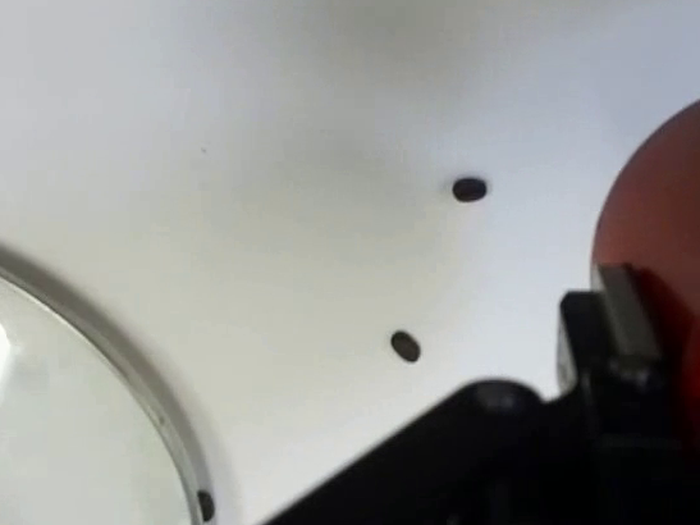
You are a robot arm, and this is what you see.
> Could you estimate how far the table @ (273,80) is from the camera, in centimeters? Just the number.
27.9
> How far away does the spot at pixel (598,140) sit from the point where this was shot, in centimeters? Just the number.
27.9
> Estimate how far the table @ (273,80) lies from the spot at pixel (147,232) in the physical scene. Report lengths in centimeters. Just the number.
6.4
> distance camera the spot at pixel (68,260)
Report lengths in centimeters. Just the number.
30.8
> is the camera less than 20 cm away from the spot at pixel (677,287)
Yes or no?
yes
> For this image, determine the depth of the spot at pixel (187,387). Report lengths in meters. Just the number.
0.325
